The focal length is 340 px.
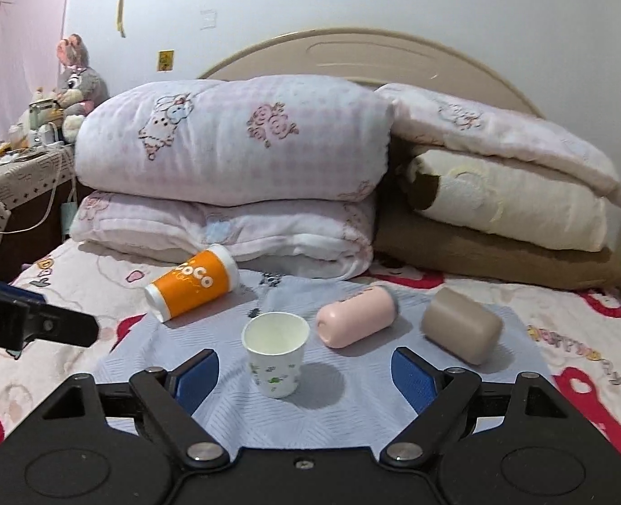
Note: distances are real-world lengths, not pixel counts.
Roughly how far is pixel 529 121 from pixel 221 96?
2.055 feet

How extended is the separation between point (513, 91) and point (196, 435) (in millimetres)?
1111

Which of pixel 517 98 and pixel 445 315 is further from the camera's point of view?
pixel 517 98

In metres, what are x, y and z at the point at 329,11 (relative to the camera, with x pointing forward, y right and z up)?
(0.859, 0.063, 0.762)

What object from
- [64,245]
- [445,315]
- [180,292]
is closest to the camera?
[445,315]

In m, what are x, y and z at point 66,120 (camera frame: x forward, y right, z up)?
(0.938, -0.903, 0.513)

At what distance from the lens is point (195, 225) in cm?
59.0

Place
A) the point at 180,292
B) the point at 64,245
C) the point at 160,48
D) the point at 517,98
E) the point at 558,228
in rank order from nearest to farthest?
1. the point at 180,292
2. the point at 558,228
3. the point at 64,245
4. the point at 517,98
5. the point at 160,48

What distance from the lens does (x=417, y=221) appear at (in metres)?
0.644

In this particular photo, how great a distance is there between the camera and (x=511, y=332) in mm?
454

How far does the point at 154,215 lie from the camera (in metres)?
0.573

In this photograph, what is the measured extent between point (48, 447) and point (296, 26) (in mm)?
1154

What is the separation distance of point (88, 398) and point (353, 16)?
3.665ft

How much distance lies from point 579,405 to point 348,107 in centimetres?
57.8

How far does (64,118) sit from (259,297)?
1.123 meters

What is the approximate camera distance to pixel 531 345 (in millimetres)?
428

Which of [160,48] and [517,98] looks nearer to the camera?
[517,98]

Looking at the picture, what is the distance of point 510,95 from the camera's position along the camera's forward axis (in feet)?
2.640

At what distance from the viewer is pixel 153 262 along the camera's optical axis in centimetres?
61.3

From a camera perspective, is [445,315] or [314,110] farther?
[314,110]

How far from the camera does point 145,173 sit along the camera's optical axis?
53.3cm

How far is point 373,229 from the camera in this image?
66.3 centimetres

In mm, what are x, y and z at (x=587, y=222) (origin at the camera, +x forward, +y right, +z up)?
(523, 577, 75)
